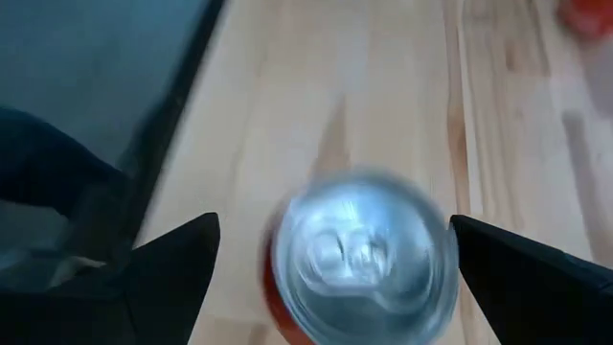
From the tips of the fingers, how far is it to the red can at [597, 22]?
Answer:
0.355 m.
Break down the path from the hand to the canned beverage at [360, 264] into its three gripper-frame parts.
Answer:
Right 0.006 m; down 0.009 m; back 0.010 m.
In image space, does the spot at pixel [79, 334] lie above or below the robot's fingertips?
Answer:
Below.
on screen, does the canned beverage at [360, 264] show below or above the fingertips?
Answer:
Below.
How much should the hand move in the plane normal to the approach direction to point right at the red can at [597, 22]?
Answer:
Right 0.259 m; up 0.086 m.
